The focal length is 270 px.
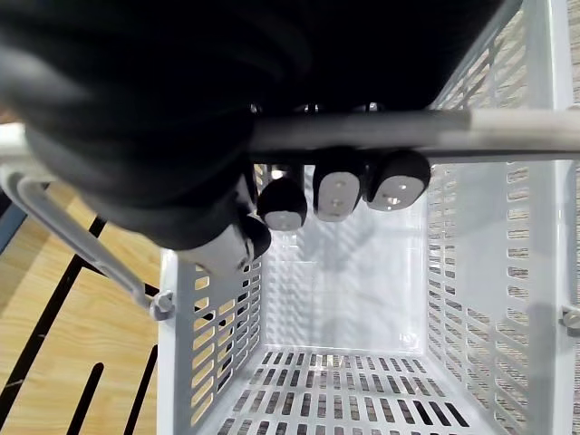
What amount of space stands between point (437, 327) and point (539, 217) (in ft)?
0.606

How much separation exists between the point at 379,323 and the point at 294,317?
10.5 centimetres

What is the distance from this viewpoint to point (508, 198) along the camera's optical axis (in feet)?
0.619

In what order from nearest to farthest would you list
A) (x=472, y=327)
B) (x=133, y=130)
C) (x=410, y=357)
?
(x=133, y=130), (x=472, y=327), (x=410, y=357)

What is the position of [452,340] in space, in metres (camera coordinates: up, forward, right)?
(-0.110, 0.268, 0.166)

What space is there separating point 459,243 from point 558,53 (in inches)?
6.34

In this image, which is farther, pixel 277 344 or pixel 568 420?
pixel 277 344

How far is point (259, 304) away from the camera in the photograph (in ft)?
1.158

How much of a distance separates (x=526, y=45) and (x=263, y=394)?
0.329m

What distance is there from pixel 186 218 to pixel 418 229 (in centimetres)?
33.1

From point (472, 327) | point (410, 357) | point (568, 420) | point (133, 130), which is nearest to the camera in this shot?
point (133, 130)

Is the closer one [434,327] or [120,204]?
[120,204]

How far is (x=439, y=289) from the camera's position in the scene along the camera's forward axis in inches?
11.74

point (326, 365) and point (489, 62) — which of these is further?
point (326, 365)

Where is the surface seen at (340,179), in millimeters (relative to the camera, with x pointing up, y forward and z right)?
(14, 79, 16)

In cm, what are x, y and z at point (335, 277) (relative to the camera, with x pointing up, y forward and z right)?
(-6.4, 35.3, 6.8)

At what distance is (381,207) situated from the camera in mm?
94

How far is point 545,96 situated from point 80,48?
205 mm

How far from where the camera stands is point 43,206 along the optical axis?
102 mm

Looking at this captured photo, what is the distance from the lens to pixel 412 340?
13.17 inches

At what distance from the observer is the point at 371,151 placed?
0.079 metres

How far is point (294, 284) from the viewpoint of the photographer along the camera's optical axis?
35.9 cm

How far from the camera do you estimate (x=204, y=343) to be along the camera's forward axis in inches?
8.37
